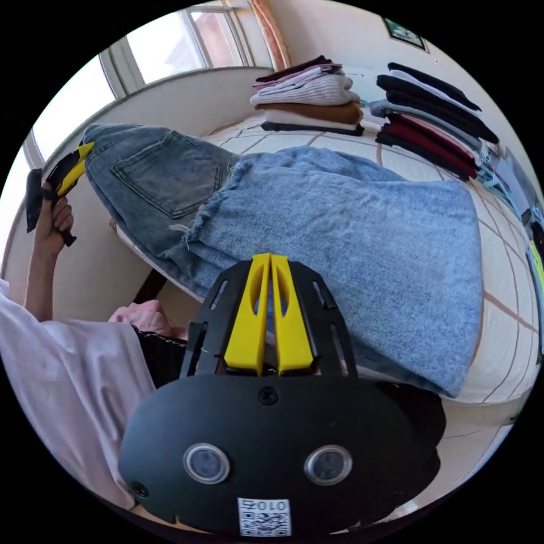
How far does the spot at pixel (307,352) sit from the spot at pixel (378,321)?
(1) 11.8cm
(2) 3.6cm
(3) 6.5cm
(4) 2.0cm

1

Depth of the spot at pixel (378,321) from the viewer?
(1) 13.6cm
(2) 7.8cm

1

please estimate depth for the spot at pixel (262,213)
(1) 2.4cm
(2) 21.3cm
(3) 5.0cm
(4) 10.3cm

2

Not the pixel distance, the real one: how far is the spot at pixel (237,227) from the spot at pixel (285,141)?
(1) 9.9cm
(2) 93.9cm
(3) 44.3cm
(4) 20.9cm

3

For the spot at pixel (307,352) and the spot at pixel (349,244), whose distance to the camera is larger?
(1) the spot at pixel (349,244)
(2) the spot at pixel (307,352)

1

